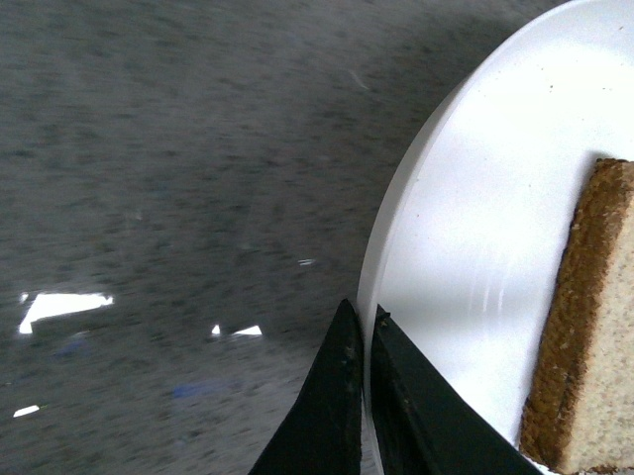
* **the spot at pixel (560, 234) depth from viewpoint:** 5.4 inches
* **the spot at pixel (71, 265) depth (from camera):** 4.4 inches
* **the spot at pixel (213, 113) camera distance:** 4.9 inches
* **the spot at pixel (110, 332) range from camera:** 4.6 inches
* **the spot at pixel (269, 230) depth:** 5.3 inches
